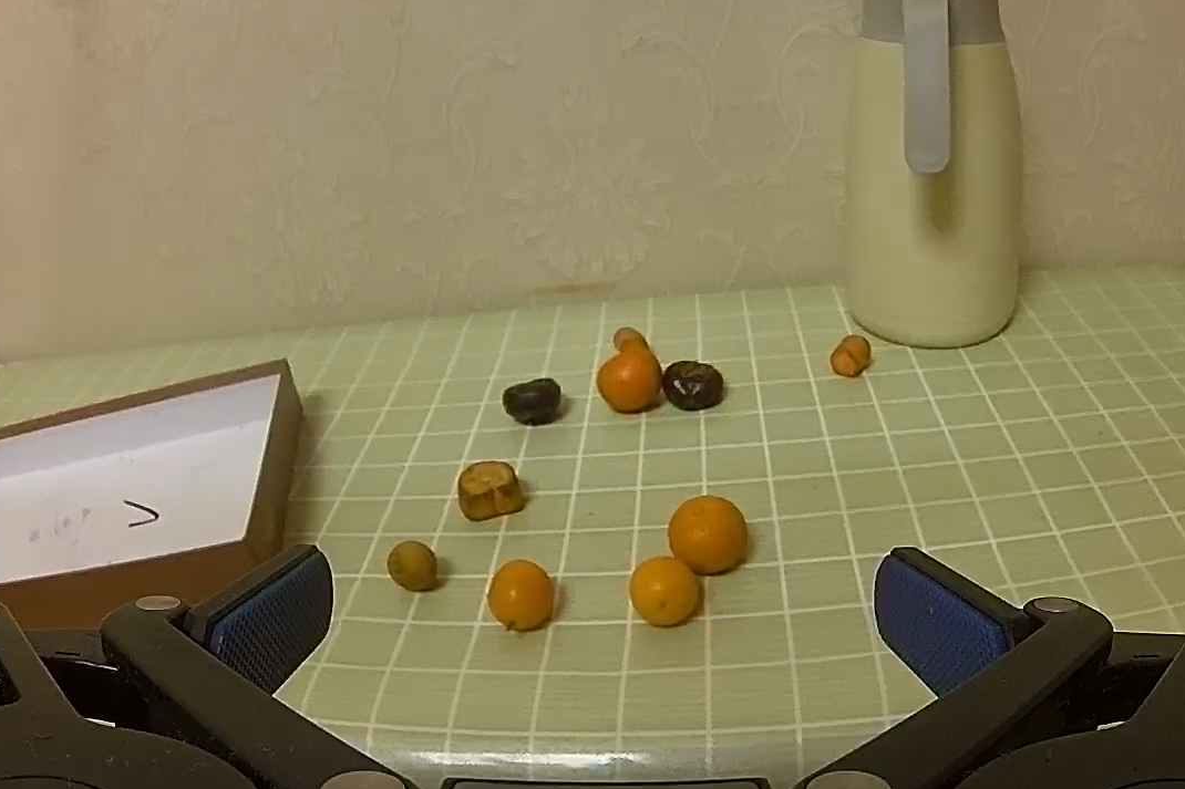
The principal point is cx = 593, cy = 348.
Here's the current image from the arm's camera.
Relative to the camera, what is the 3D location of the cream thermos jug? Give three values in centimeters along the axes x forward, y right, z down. (44.1, 19.1, -11.3)
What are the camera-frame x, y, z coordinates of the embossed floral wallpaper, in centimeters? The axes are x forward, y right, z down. (59.1, -8.2, -25.9)
